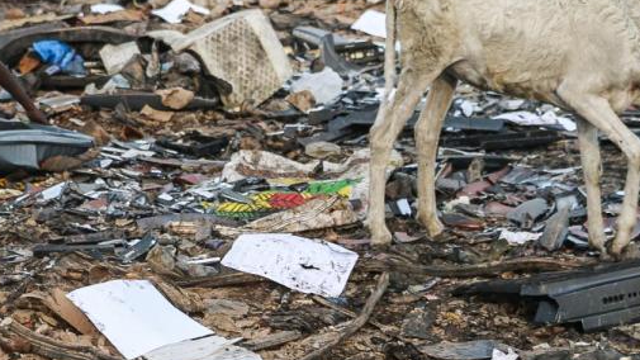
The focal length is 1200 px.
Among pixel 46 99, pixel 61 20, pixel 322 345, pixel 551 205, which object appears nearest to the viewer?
pixel 322 345

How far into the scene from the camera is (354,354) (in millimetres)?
5458

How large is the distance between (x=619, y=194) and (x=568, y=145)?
988 mm

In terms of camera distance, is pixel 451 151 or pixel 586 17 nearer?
pixel 586 17

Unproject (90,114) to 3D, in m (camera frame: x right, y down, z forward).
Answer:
(-1.69, -0.48, 8.81)

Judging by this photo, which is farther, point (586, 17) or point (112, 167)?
point (112, 167)

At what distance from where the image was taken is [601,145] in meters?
8.45

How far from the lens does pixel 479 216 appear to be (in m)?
7.13

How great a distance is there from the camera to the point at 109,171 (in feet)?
25.3

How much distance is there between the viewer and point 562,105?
6.37 meters

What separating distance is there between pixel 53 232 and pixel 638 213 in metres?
3.38

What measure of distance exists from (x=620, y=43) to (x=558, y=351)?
1.84m

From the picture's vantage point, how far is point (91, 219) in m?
6.94

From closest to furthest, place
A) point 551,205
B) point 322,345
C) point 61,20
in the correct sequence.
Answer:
1. point 322,345
2. point 551,205
3. point 61,20

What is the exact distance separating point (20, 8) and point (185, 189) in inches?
246

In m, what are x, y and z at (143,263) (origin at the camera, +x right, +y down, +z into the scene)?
(-0.90, 0.43, 6.15)

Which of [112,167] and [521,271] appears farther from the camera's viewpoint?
[112,167]

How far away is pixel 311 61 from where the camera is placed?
1083 centimetres

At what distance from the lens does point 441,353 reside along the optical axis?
5451 mm

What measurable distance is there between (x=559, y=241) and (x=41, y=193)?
3.09 metres

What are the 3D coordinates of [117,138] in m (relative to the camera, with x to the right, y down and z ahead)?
(-1.45, -0.29, 8.55)

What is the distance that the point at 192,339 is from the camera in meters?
5.40

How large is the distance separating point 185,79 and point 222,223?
307 centimetres
